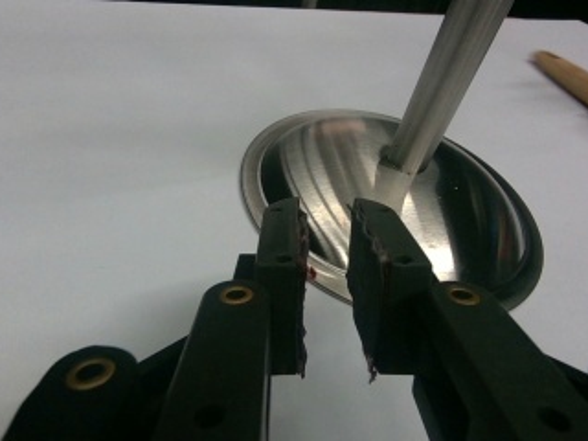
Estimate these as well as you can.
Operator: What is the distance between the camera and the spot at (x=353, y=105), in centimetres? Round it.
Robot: around 26 centimetres
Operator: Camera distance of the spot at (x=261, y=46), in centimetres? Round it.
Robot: around 30 centimetres
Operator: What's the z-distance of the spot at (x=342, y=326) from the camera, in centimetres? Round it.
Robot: around 14 centimetres
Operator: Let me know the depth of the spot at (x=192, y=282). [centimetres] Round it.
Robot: around 14 centimetres
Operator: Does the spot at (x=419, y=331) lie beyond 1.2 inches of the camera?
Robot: yes
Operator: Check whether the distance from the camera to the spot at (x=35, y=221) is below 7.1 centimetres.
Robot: no
